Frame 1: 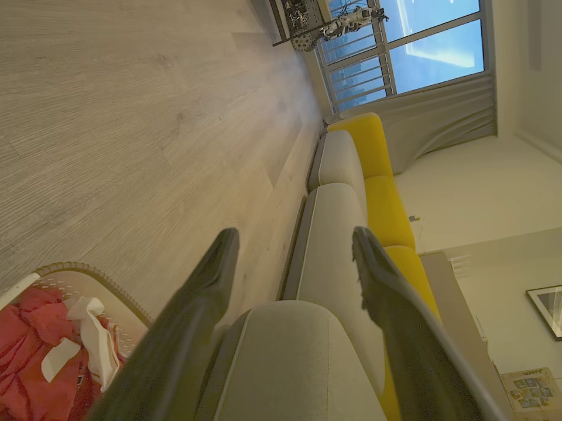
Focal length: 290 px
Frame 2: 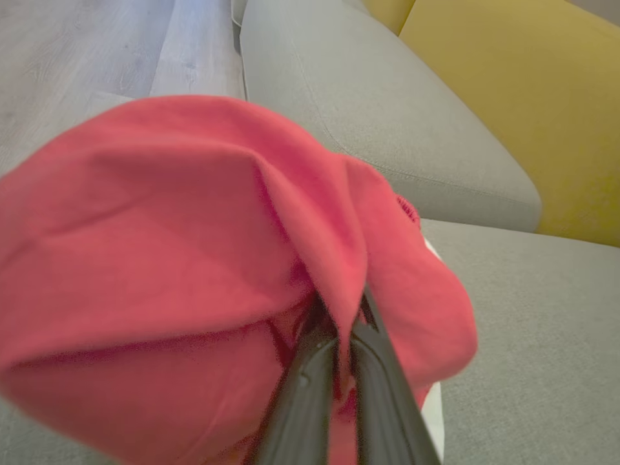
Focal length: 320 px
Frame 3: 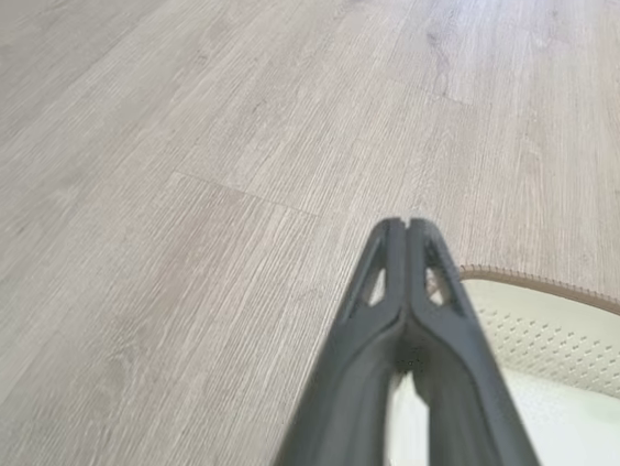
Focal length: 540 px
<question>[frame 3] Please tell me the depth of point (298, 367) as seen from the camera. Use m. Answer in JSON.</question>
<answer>{"value_m": 0.55}</answer>
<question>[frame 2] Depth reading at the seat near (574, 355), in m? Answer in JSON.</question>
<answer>{"value_m": 0.29}</answer>
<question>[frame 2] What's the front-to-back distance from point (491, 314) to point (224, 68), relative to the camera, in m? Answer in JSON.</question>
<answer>{"value_m": 1.01}</answer>
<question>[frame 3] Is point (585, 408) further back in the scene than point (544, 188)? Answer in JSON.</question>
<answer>{"value": false}</answer>
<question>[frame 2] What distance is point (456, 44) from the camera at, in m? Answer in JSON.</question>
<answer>{"value_m": 1.00}</answer>
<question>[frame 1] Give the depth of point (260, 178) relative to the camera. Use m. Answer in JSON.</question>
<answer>{"value_m": 1.34}</answer>
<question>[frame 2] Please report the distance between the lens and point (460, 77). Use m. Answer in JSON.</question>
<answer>{"value_m": 0.96}</answer>
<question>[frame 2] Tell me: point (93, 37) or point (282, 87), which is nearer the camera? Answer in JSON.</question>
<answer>{"value": "point (282, 87)"}</answer>
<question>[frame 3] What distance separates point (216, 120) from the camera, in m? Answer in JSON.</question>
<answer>{"value_m": 0.74}</answer>
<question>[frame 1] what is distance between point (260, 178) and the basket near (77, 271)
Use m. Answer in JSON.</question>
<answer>{"value_m": 1.00}</answer>
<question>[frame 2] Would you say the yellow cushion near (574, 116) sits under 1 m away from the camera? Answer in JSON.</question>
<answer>{"value": true}</answer>
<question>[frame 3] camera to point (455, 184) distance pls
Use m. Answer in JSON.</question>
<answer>{"value_m": 0.71}</answer>
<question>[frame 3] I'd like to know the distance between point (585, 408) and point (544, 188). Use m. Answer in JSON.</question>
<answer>{"value_m": 0.34}</answer>
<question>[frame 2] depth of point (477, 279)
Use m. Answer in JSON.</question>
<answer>{"value_m": 0.33}</answer>
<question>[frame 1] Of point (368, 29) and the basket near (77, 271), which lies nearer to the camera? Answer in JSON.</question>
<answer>{"value": "basket near (77, 271)"}</answer>
